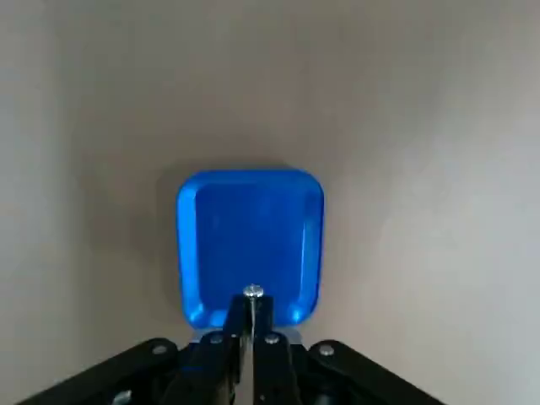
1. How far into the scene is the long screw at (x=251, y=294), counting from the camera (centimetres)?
Approximately 14.9 cm.
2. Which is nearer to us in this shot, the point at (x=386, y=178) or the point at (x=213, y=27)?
The point at (x=213, y=27).
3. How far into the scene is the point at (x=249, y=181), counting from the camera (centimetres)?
Approximately 19.3 cm.
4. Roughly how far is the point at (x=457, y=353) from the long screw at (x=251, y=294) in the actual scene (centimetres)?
Approximately 21.8 cm.
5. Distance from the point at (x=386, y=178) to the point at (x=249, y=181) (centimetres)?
Approximately 9.1 cm.
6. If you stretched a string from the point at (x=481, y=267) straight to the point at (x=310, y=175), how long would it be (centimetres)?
Approximately 15.8 cm.
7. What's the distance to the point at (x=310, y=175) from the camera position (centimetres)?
Approximately 20.1 cm.
